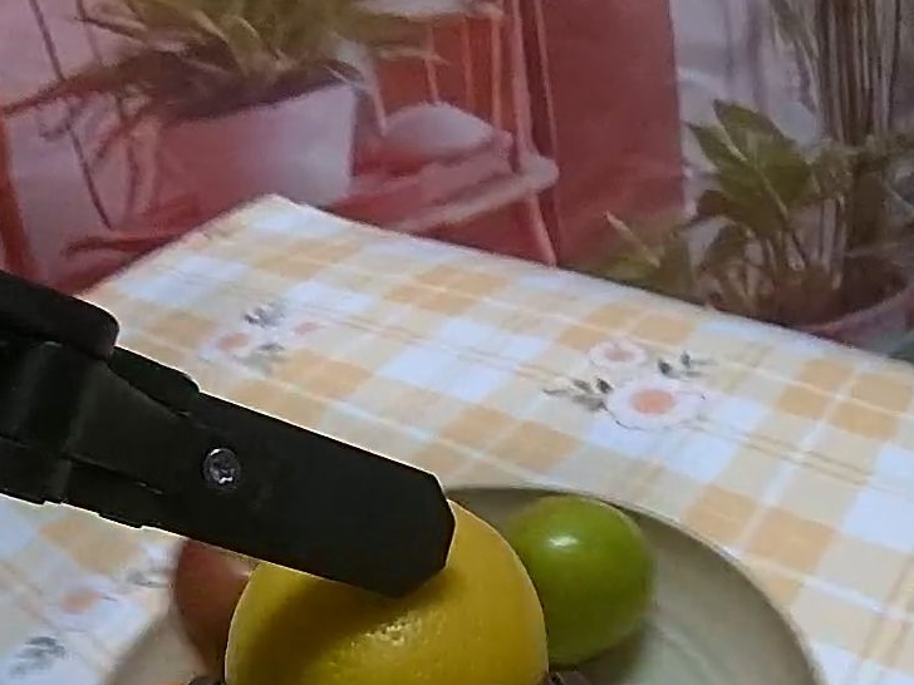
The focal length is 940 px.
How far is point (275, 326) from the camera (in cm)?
46.9
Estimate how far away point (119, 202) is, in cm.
64.2
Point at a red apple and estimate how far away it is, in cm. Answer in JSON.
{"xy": [205, 590], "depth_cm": 24.3}
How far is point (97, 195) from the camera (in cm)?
63.5
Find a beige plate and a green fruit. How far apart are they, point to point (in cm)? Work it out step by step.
Beige plate: at (782, 665), depth ≈ 22.0 cm
Green fruit: at (588, 577), depth ≈ 23.6 cm
Offset in the image plane ≈ 5.3 cm
Depth offset = 23.6 - 22.0 = 1.6 cm
Total distance = √(offset in the image plane² + depth offset²) = √(5.3² + 1.6²) = 5.5 cm
